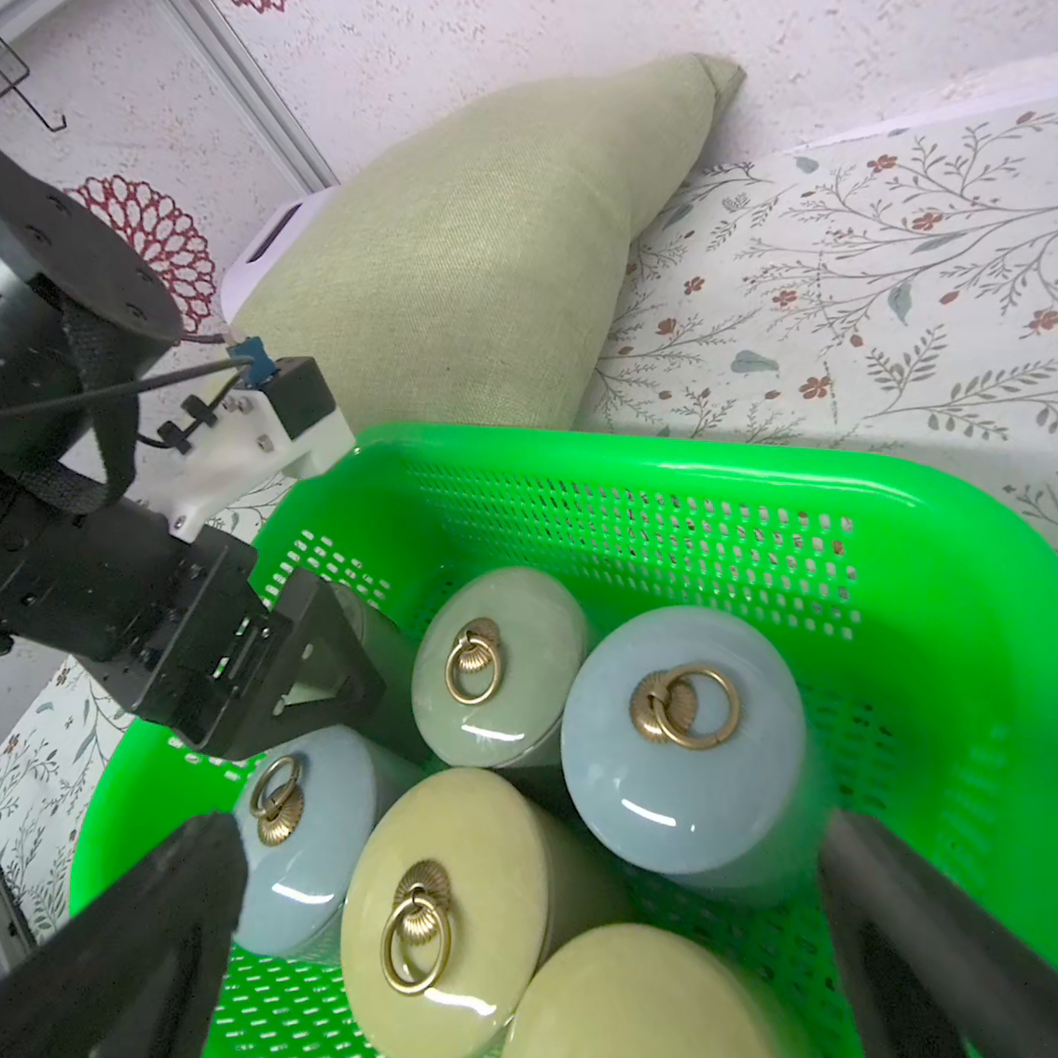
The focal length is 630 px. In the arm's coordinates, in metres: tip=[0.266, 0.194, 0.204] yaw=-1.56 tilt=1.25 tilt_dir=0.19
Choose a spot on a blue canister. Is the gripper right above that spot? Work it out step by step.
Blue canister: pixel (696, 776)
Where the gripper would land: (727, 965)
Offset right in the picture: about 0.003 m
Offset up in the picture: about 0.041 m
Picture right, in the arm's axes = (cos(yaw), sin(yaw)) = (cos(-1.56), sin(-1.56)) = (0.011, -1.000)
Picture up, in the arm's axes = (-sin(yaw), cos(yaw)) = (1.000, 0.011)
Move = offset right * picture right + offset up * picture up = 0.003 * (0.011, -1.000) + 0.041 * (1.000, 0.011) = (0.041, -0.003) m
New position = tip + move = (0.266, 0.194) + (0.041, -0.003) = (0.307, 0.191) m
Distance to move = sqrt(0.041^2 + (-0.003)^2) = 0.041 m
Lined up (within 0.02 m)? 0.041 >= 0.02, so no
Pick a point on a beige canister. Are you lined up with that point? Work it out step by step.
Beige canister: pixel (478, 885)
Where the gripper would land: (727, 965)
Offset right in the picture: about -0.072 m
Offset up in the picture: about 0.023 m
Picture right, in the arm's axes = (cos(yaw), sin(yaw)) = (cos(-1.56), sin(-1.56)) = (0.011, -1.000)
Picture up, in the arm's axes = (-sin(yaw), cos(yaw)) = (1.000, 0.011)
Move = offset right * picture right + offset up * picture up = -0.072 * (0.011, -1.000) + 0.023 * (1.000, 0.011) = (0.022, 0.072) m
New position = tip + move = (0.266, 0.194) + (0.022, 0.072) = (0.288, 0.266) m
Distance to move = sqrt(0.022^2 + 0.072^2) = 0.075 m
Lined up (within 0.02 m)? 0.075 >= 0.02, so no
